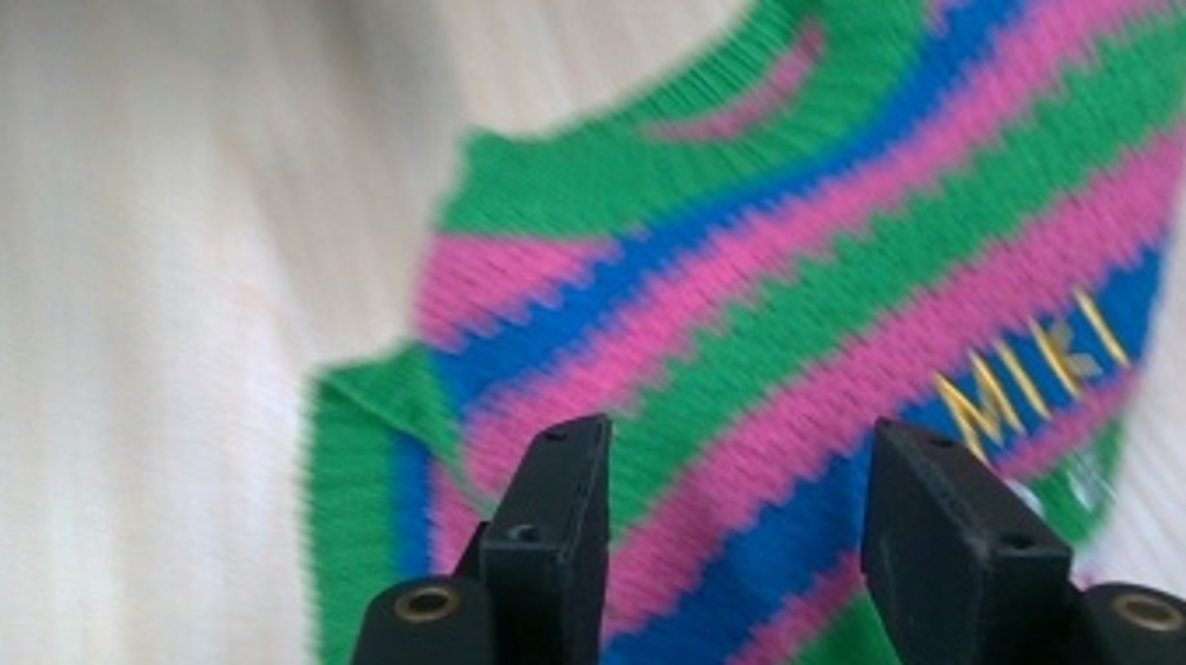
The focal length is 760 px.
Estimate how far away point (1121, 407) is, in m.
0.140
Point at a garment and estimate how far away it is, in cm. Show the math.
Pixel: (837, 239)
Edges: (316, 418), (1114, 418)
Size in the image = 1114 - 316 = 798 px
True size ≈ 15.3 cm
Depth = focal length · true size / size in the image = 760 · 15.3 / 798 = 14.6 cm
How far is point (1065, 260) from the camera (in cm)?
13.5
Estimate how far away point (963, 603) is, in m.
0.072
